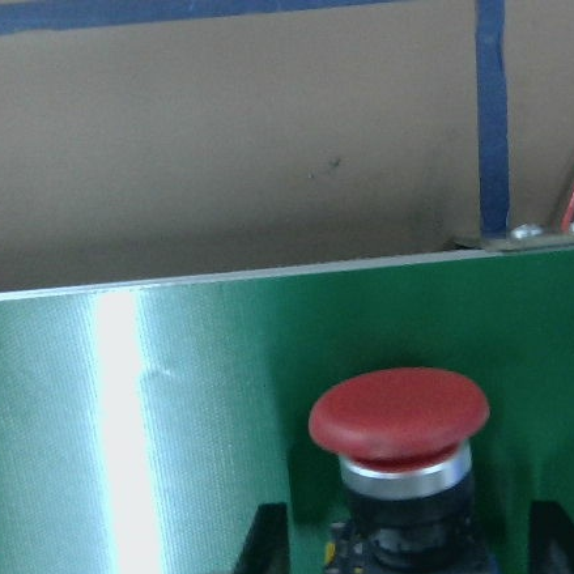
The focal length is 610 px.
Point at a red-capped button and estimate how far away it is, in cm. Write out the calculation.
Location: (398, 416)
Edges: (310, 419), (487, 419)
Span in the image = 487 - 310 = 177 px
True span: about 4.0 cm
Depth = focal length * true span / span in the image = 610 * 4.0 / 177 = 13.8 cm
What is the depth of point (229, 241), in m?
0.22
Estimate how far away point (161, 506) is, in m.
0.16
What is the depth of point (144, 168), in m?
0.22
